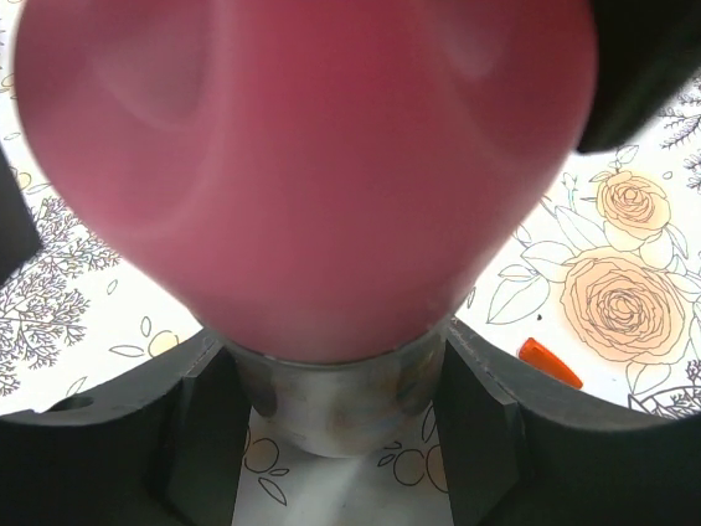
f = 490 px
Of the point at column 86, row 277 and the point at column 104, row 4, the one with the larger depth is the point at column 86, row 277.
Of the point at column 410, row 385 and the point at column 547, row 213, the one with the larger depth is the point at column 547, row 213.
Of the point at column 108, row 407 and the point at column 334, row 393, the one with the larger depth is the point at column 334, row 393.
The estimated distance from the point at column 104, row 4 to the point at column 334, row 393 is 0.073m.
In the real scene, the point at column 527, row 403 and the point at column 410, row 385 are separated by 0.031m, point to point.
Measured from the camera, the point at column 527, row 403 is 0.075m away.
